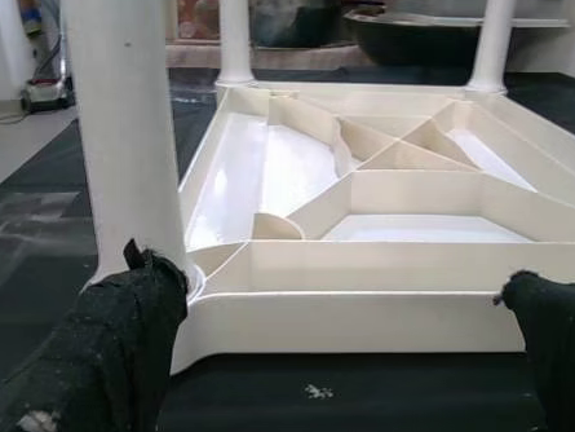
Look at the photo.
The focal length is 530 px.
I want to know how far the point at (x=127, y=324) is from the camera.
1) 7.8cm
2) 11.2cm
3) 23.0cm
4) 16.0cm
1) 7.8cm
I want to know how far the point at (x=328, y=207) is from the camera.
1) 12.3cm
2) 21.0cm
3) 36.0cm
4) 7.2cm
3) 36.0cm
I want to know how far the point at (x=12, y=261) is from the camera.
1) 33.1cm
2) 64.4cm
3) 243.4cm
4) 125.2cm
1) 33.1cm
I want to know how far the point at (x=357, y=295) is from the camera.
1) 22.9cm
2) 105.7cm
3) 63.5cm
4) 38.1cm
1) 22.9cm
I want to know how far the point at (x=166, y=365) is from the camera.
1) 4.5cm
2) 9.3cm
2) 9.3cm
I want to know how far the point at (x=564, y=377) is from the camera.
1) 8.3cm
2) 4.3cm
1) 8.3cm
